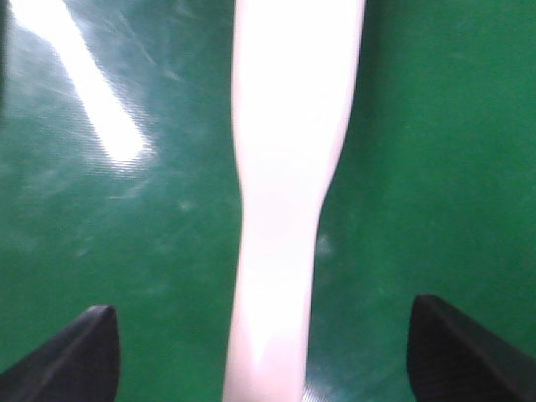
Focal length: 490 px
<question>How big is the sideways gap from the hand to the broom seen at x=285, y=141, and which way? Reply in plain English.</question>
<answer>About 0.8 cm right.</answer>
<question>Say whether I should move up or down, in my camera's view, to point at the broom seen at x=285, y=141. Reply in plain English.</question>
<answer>Shift up.</answer>
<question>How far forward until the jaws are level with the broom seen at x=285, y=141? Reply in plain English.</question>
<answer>4.2 cm.</answer>
